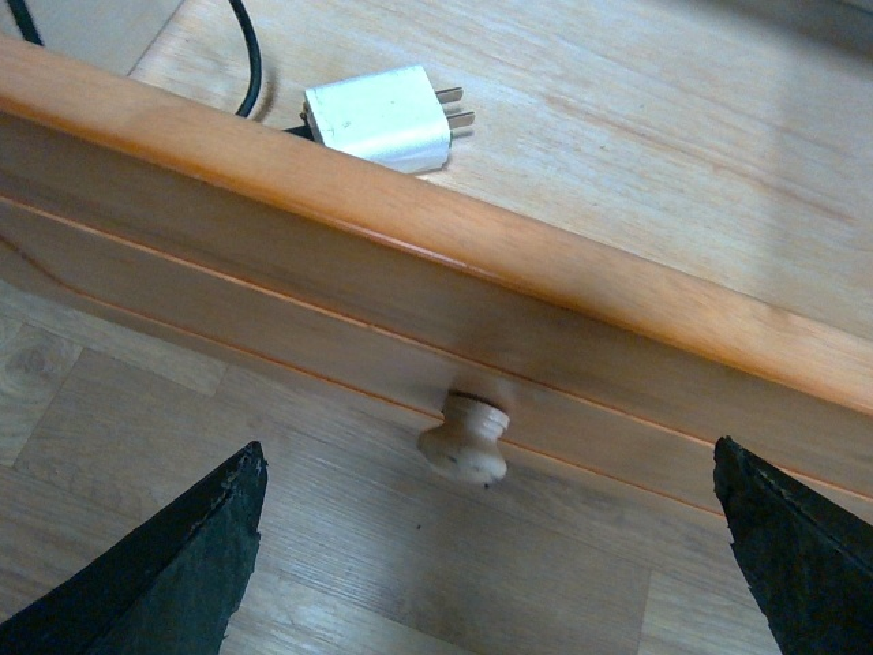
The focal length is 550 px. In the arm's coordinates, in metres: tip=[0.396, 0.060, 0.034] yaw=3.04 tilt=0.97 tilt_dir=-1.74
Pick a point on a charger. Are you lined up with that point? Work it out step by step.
Charger: pixel (386, 119)
Going straight down, the gripper lands at: (396, 558)
Offset right in the image ≈ -0.023 m
Offset up in the image ≈ 0.125 m
Image right, in the arm's axes = (cos(yaw), sin(yaw)) = (cos(3.04), sin(3.04)) = (-0.995, 0.101)
Image up, in the arm's axes = (-sin(yaw), cos(yaw)) = (-0.101, -0.995)
Move = offset right * image right + offset up * image up = -0.023 * (-0.995, 0.101) + 0.125 * (-0.101, -0.995) = (0.010, -0.127) m
Goal = tip + move = (0.396, 0.060) + (0.010, -0.127) = (0.406, -0.067) m
Distance to move = sqrt(0.010^2 + (-0.127)^2) = 0.127 m
Lined up (within 0.02 m)? 0.127 >= 0.02, so no
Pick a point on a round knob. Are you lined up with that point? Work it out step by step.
Round knob: pixel (461, 450)
Going straight down, the gripper lands at: (396, 558)
Offset right in the image ≈ 0.002 m
Offset up in the image ≈ 0.009 m
Image right, in the arm's axes = (cos(yaw), sin(yaw)) = (cos(3.04), sin(3.04)) = (-0.995, 0.101)
Image up, in the arm's axes = (-sin(yaw), cos(yaw)) = (-0.101, -0.995)
Move = offset right * image right + offset up * image up = 0.002 * (-0.995, 0.101) + 0.009 * (-0.101, -0.995) = (-0.003, -0.009) m
Goal = tip + move = (0.396, 0.060) + (-0.003, -0.009) = (0.393, 0.051) m
Distance to move = sqrt((-0.003)^2 + (-0.009)^2) = 0.009 m
Lined up (within 0.02 m)? 0.009 < 0.02, so yes
